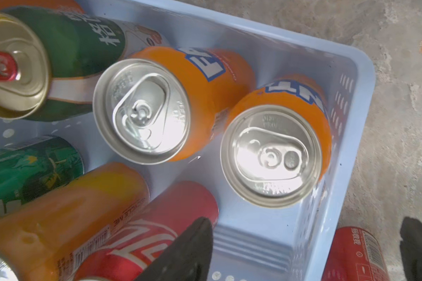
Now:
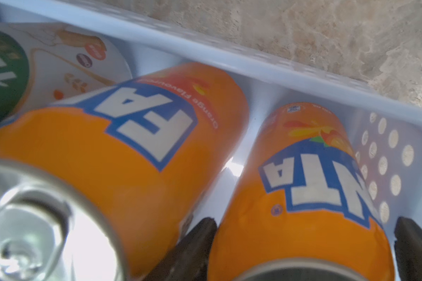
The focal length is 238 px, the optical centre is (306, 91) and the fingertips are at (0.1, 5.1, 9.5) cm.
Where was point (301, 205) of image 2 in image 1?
[272, 90]
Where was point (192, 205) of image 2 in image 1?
[221, 111]
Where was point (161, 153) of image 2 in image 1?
[209, 74]
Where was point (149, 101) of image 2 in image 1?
[201, 53]
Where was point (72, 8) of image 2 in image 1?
out of view
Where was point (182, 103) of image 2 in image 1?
[217, 60]
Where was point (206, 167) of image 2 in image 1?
[229, 98]
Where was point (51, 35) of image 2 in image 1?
[133, 26]
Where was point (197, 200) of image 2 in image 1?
[223, 110]
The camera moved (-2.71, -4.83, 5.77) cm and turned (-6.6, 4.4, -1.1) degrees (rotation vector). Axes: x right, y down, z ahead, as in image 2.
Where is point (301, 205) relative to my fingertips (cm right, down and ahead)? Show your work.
Match in image 1: (272, 90)
Lens distortion: small
Without the rotation = (272, 90) rotated by (6.6, -4.4, 1.1) degrees = (253, 61)
Parallax in y = 61 - 205 = -144 px
Pixels from centre = 61 - 91 = -30 px
Depth = (focal length * move down - pixels from centre * move ahead) / parallax = (238 * (-4.83) - (-30) * 5.77) / (-144) = (-1149.54 - (-173.1)) / (-144) = -976.44 / (-144) = 6.8 cm
Right of the camera ≈ -0.1 cm
Down from the camera ≈ 3.0 cm
Offset = (right, down, depth) - fingertips = (-0.1, 3.0, 6.8) - (0.1, 5.1, 9.5) = (-0.2, -2.1, -2.7) cm
Between the fingers? no
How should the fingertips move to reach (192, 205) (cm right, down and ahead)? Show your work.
Match in image 1: (221, 111)
Lens distortion: small
Without the rotation = (221, 111) rotated by (6.6, -4.4, 1.1) degrees = (200, 82)
Parallax in y = 82 - 205 = -123 px
Pixels from centre = 82 - 91 = -9 px
Depth = (focal length * move down - pixels from centre * move ahead) / parallax = (238 * (-4.83) - (-9) * 5.77) / (-123) = (-1149.54 - (-51.93)) / (-123) = -1097.61 / (-123) = 8.9 cm
Right of the camera ≈ -4.3 cm
Down from the camera ≈ 4.0 cm
Offset = (right, down, depth) - fingertips = (-4.3, 4.0, 8.9) - (0.1, 5.1, 9.5) = (-4.4, -1.1, -0.6) cm
Between the fingers? maybe
